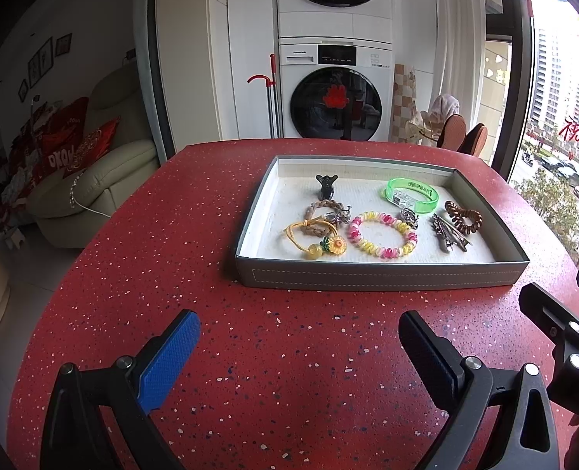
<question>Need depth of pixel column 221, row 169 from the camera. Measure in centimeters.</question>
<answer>Maybe 40.7 cm.</answer>
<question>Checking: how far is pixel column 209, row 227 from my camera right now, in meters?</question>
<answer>Approximately 0.276 m.</answer>
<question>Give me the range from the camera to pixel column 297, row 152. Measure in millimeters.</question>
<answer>Estimated at 446 mm.</answer>
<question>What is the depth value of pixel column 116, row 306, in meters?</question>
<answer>It's 0.188 m away.</answer>
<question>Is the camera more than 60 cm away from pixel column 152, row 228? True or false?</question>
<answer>False</answer>
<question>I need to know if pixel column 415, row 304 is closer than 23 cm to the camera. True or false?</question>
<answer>True</answer>
